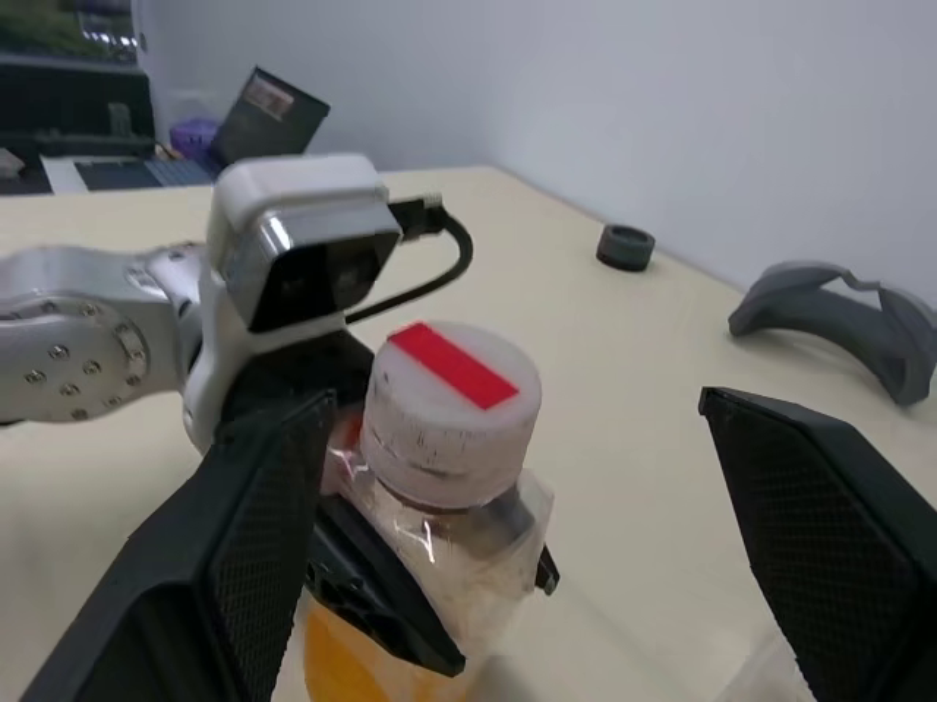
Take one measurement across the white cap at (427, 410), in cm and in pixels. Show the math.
Actual size ≈ 3.7 cm
Opposite edges: (368, 396), (530, 436)
Apparent size = √((530 − 368)² + (436 − 396)²) = 167 px
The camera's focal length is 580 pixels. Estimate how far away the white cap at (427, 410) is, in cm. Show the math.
Distance from the camera = focal length × actual size / apparent size = 580 × 3.7 / 167 = 12.9 cm
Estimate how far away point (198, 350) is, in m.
0.22
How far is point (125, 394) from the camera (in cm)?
22.7
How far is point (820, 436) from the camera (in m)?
0.07
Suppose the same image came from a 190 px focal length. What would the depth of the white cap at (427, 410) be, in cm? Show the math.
Distance from the camera = focal length × actual size / apparent size = 190 × 3.7 / 167 = 4.2 cm
